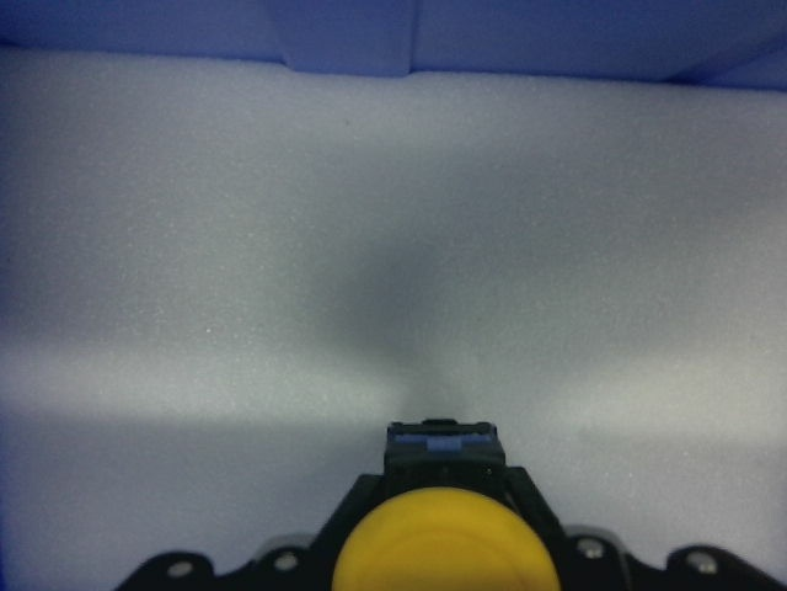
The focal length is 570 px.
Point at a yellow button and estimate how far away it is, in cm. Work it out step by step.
Pixel: (431, 538)
Endpoints: (347, 539), (540, 539)
Size in pixels = 540 - 347 = 193 px
Physical size ≈ 3.7 cm
Depth = focal length * physical size / size in pixels = 570 * 3.7 / 193 = 10.9 cm
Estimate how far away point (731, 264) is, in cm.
17.2
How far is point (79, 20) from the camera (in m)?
0.136
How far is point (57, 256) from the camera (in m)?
0.169
